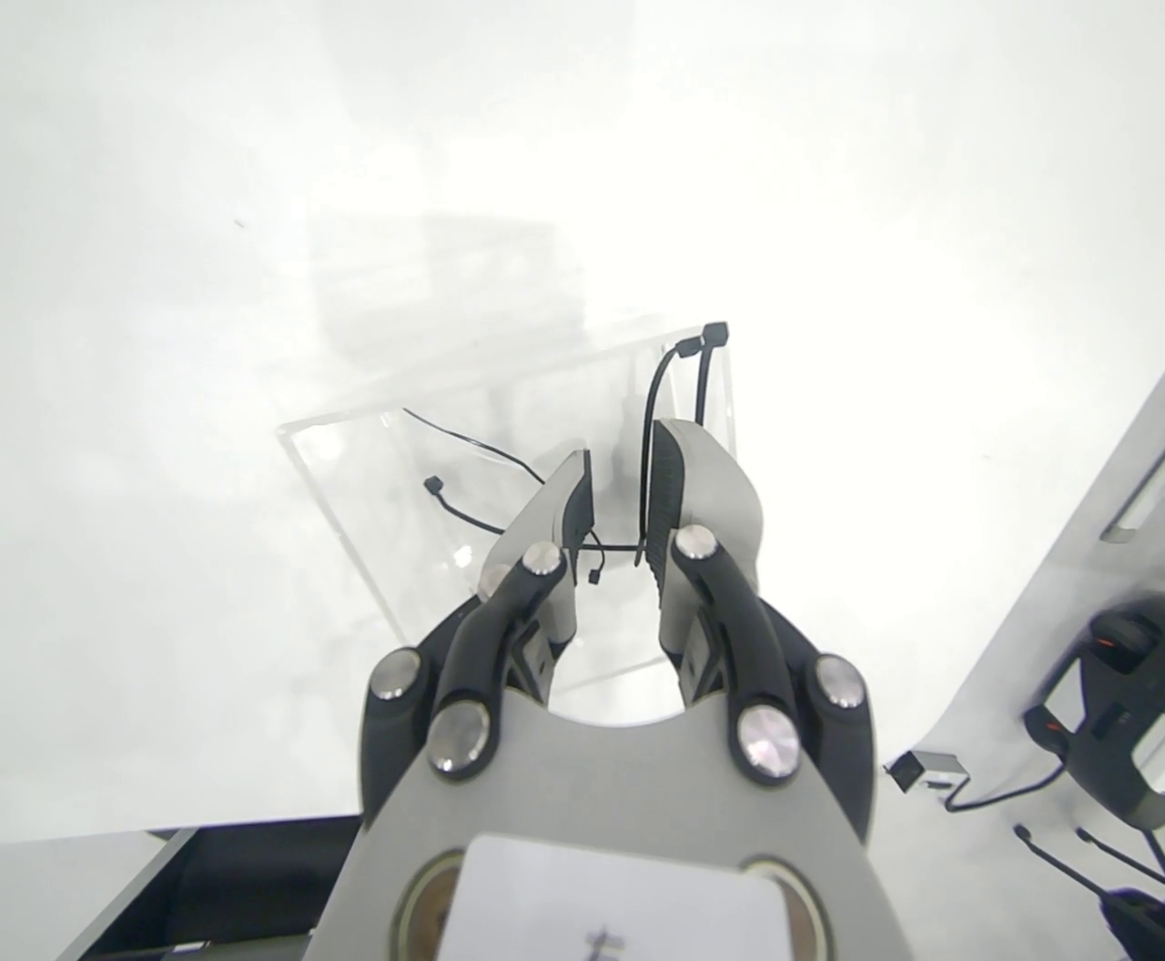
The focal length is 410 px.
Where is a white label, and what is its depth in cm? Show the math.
Location: (528, 899)
Opposite edges: (454, 897), (783, 897)
Span in the image = 783 - 454 = 329 px
True span ≈ 3.5 cm
Distance from the camera = focal length · true span / span in the image = 410 · 3.5 / 329 = 4.4 cm
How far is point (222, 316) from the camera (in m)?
0.11
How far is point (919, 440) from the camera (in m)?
0.16
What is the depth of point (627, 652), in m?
0.18
